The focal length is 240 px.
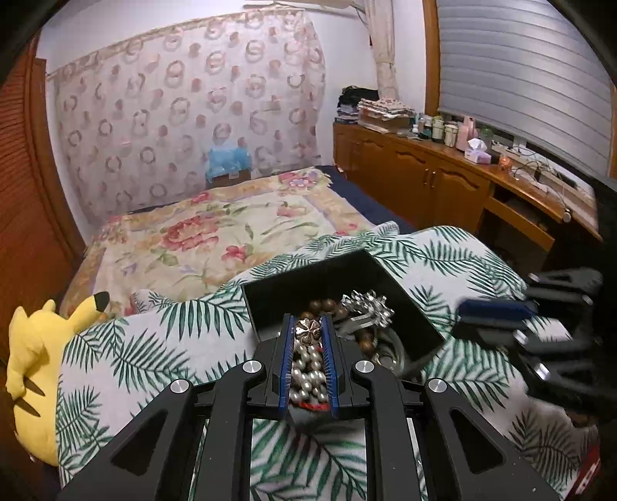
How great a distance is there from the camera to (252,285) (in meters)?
0.20

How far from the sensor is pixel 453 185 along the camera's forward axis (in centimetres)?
108.2

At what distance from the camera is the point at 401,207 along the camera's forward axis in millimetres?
1542

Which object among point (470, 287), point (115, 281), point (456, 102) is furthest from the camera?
point (456, 102)

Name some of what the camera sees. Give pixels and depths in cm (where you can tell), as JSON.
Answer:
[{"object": "black open box", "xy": [309, 287], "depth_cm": 22.9}, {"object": "yellow plush toy", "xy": [35, 358]}, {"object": "floral bed", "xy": [215, 238], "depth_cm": 87.8}, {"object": "gold flower-shaped brooch", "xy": [307, 332], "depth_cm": 20.7}]

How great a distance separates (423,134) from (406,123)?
0.15 metres

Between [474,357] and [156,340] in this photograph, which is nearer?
[474,357]

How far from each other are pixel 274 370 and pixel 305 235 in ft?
2.64

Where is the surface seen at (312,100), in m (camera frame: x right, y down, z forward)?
(0.033, -1.378, 1.684)

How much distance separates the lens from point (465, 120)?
1015 mm

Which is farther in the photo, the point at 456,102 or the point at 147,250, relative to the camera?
the point at 456,102

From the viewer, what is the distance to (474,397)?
0.16 m

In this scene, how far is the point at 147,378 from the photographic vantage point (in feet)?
0.59

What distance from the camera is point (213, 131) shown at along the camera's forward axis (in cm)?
156.8

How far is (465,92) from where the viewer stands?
1.06m

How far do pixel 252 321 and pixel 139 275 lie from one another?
2.597 ft

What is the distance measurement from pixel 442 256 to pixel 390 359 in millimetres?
193

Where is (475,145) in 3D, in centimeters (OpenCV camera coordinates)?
(91.0, -64.0, 93.7)
